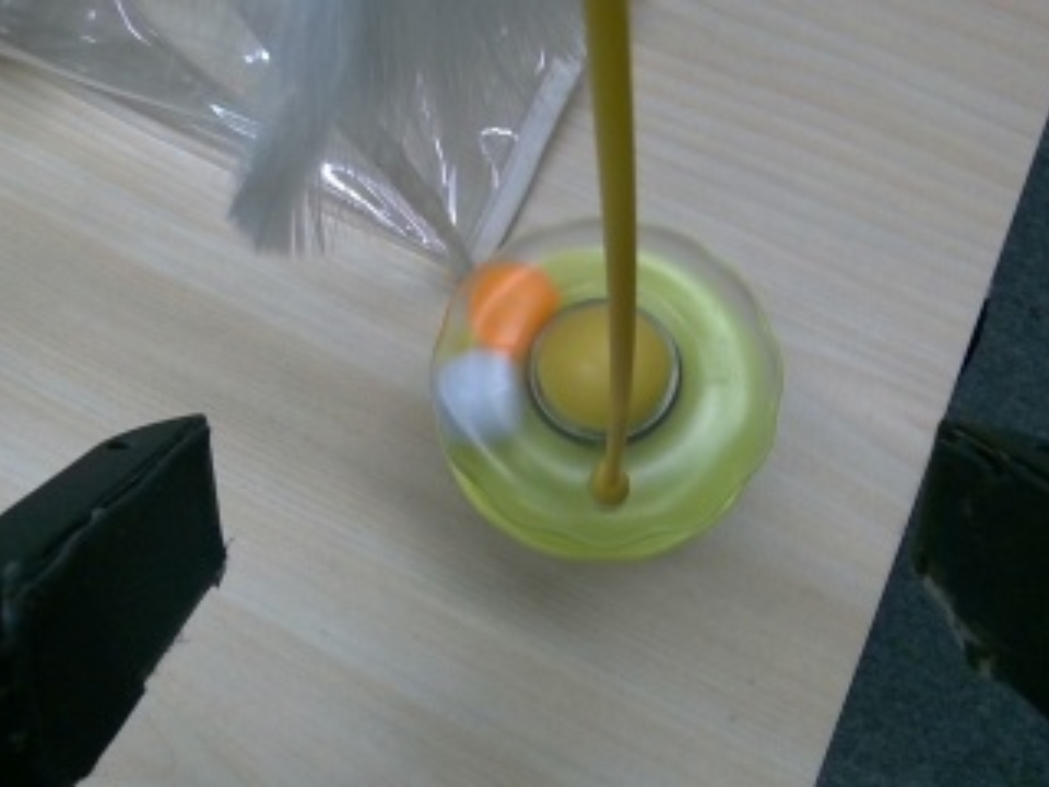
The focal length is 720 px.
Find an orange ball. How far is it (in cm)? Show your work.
Location: (513, 300)
Edges: (514, 263), (514, 355)
Size in the image = 355 - 263 = 92 px
True size ~ 2.4 cm
Distance from the camera = focal length * true size / size in the image = 720 * 2.4 / 92 = 18.8 cm
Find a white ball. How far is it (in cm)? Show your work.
Location: (480, 391)
Edges: (478, 352), (478, 441)
Size in the image = 441 - 352 = 89 px
True size ~ 2.2 cm
Distance from the camera = focal length * true size / size in the image = 720 * 2.2 / 89 = 17.8 cm
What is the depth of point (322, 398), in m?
0.23
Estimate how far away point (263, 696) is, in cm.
20.6
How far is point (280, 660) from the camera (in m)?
0.21
